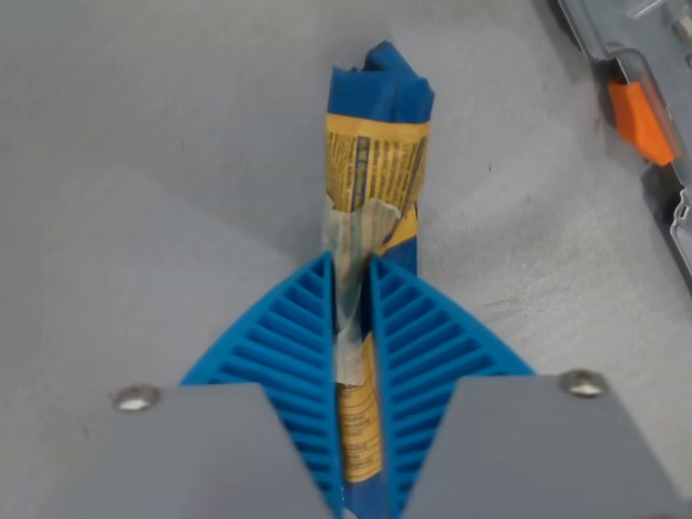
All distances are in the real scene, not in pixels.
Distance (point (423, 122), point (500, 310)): 3.5in
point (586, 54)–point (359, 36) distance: 2.5in
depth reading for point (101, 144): 8.0in
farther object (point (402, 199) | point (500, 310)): point (500, 310)
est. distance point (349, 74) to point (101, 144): 3.4in
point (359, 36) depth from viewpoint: 7.5in
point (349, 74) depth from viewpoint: 6.6in
